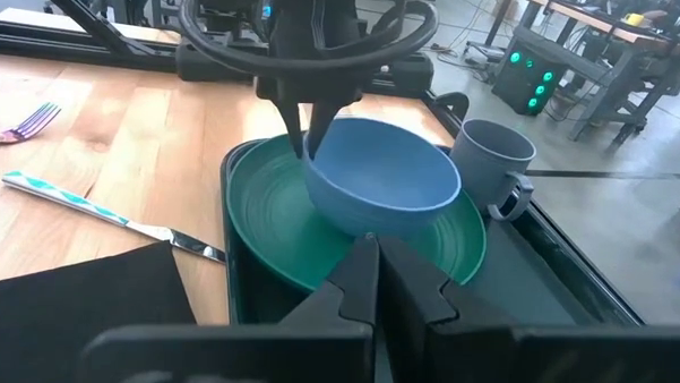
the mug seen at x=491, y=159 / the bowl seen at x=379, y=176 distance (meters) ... 0.119
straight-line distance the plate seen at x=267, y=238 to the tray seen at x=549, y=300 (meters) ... 0.280
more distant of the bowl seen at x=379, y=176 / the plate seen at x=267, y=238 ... bowl
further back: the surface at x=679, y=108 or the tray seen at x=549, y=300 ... surface at x=679, y=108
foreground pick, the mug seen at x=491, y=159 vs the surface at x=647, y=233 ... mug seen at x=491, y=159
